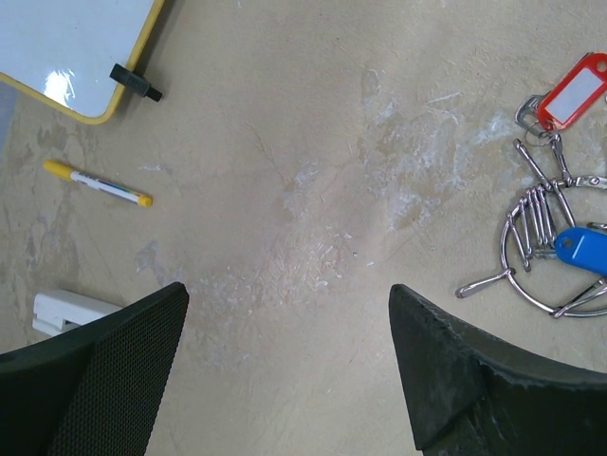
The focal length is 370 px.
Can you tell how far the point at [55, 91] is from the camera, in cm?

about 31 cm

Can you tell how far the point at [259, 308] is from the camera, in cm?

about 30 cm

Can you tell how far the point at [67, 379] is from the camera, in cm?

about 7 cm

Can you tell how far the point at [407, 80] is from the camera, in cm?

about 25 cm

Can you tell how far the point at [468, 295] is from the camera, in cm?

about 24 cm

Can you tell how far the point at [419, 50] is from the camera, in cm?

about 25 cm

